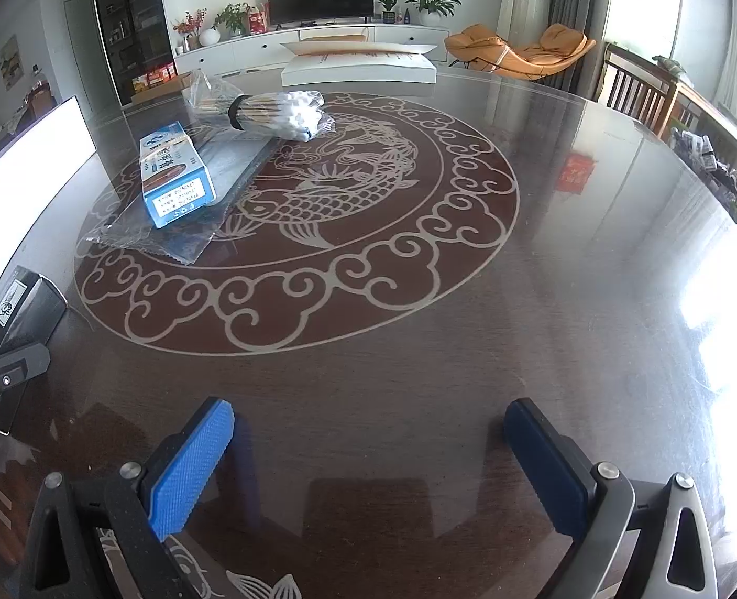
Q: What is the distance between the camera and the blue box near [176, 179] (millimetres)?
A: approx. 150 millimetres
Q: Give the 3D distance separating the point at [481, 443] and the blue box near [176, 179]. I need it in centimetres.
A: approx. 19.8 centimetres
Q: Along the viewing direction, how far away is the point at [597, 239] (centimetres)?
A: approx. 17.5 centimetres
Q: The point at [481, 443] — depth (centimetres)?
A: approx. 10.6 centimetres
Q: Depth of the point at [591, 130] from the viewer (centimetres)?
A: approx. 31.3 centimetres
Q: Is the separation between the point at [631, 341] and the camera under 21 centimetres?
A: yes
